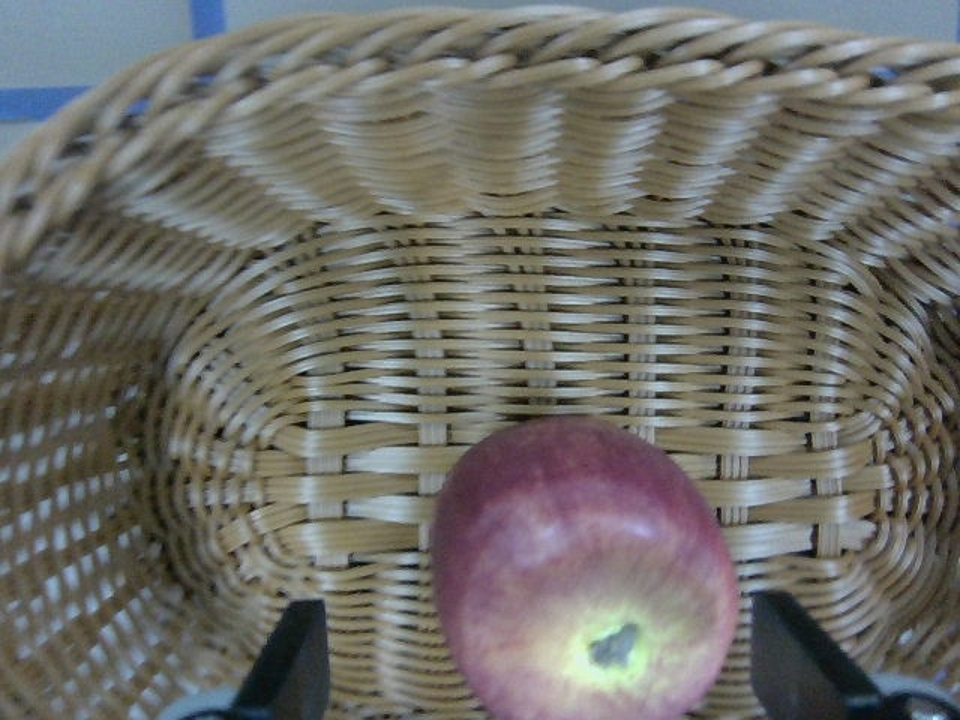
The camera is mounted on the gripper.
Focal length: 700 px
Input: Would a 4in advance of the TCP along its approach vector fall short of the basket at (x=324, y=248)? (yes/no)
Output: no
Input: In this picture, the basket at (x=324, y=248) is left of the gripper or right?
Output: left
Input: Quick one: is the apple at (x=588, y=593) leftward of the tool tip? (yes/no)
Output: no
